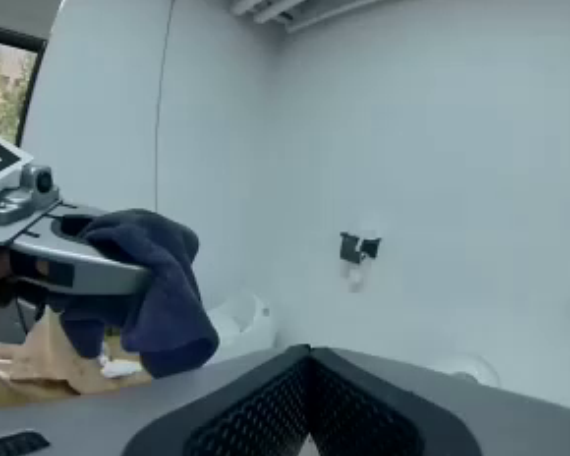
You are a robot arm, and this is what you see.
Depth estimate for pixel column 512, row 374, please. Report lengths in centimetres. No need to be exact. 89 centimetres
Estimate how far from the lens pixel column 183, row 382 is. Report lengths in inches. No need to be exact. 3 inches
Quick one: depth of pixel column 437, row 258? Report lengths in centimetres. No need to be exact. 116 centimetres
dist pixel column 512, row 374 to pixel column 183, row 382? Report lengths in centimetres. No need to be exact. 129 centimetres
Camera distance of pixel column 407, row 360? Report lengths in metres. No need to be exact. 1.22 metres
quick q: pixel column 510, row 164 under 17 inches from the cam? No
